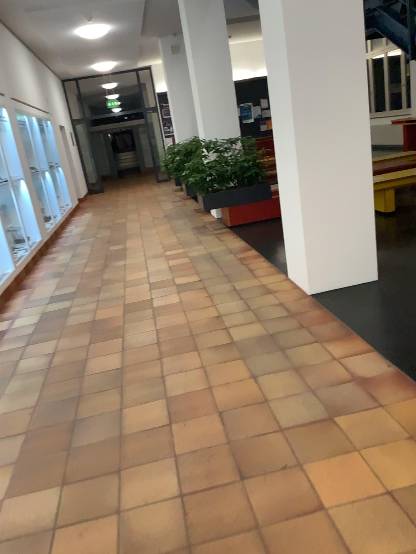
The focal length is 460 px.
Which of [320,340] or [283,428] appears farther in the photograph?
[320,340]

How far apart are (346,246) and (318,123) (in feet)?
3.24

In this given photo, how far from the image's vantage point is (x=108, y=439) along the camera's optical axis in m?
2.27

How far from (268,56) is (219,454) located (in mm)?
2645

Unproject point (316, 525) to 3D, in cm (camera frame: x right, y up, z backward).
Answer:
(38, -89, -160)

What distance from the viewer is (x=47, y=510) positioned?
188 cm

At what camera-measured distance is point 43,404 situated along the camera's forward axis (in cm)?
269

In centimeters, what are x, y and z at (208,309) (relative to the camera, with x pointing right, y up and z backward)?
(1, -31, -369)

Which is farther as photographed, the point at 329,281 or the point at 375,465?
the point at 329,281

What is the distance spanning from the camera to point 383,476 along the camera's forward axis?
1.76m

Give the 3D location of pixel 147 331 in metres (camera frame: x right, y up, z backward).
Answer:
(-0.45, -0.45, -3.47)

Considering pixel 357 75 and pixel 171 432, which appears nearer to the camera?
pixel 171 432

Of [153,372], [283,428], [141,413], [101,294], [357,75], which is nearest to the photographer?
[283,428]

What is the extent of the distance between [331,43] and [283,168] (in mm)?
944

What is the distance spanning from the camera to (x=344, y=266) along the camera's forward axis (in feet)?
12.1

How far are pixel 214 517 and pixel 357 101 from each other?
291 cm

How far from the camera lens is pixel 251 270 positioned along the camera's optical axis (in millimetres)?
4434

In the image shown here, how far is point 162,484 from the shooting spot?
1.91 meters

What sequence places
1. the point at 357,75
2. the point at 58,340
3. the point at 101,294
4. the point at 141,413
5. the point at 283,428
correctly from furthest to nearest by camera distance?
the point at 101,294 → the point at 58,340 → the point at 357,75 → the point at 141,413 → the point at 283,428

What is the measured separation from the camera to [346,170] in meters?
3.48

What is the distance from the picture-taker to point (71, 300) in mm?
4426

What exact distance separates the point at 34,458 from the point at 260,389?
1.18 m

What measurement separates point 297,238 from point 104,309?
178 centimetres
